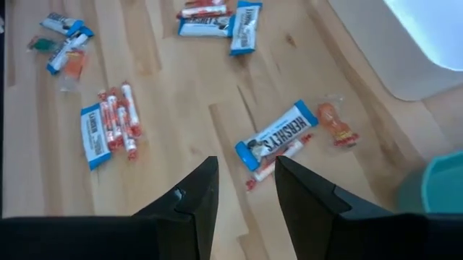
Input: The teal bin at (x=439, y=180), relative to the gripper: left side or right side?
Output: My answer: right.
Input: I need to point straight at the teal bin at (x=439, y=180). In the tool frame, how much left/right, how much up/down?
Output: You'd move 0.186 m right and 0.067 m down.
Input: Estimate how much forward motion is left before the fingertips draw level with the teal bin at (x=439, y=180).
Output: It's 0.093 m.
